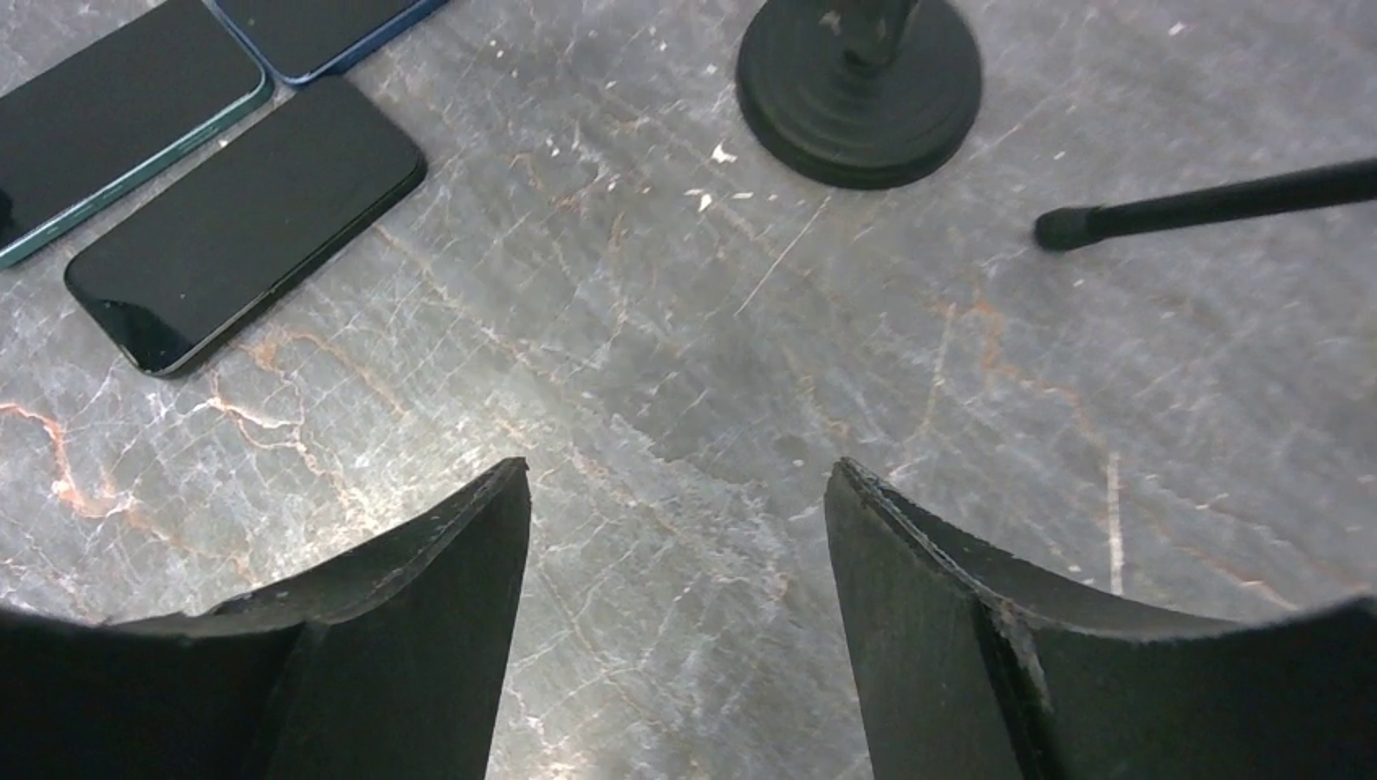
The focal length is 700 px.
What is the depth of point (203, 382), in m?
0.29
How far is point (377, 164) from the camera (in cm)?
31.0
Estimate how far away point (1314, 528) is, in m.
0.28
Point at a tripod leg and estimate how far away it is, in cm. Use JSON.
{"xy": [1335, 186], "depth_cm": 21.2}
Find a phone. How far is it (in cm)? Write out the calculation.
Pixel: (231, 236)
Opposite edges: (107, 333), (382, 115)
Size in pixels = √((382 - 107)² + (333 - 115)²) = 351 px
Physical size ≈ 14.6 cm
Distance = focal length · physical size / size in pixels = 700 · 14.6 / 351 = 29.1 cm
